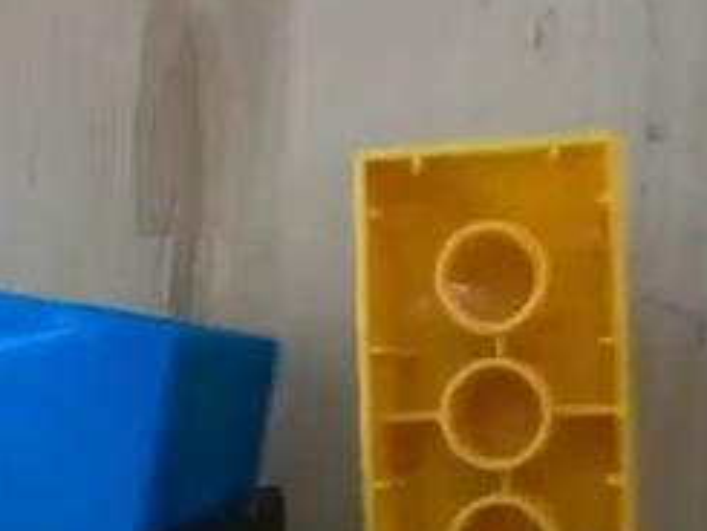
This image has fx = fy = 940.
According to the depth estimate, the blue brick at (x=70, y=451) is eleven centimetres from the camera.
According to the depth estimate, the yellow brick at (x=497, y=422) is eleven centimetres from the camera.
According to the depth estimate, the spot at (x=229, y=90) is fifteen centimetres from the camera.
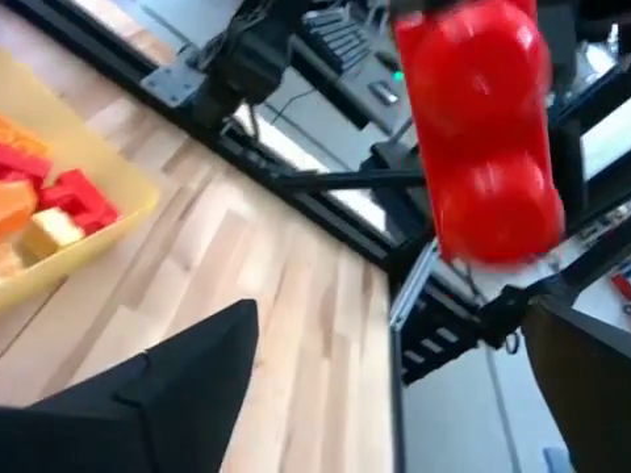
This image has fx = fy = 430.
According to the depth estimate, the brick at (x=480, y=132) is eight centimetres from the camera.
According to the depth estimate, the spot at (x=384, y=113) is one hundred four centimetres from the camera.
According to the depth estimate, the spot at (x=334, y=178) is sixty-one centimetres from the camera.
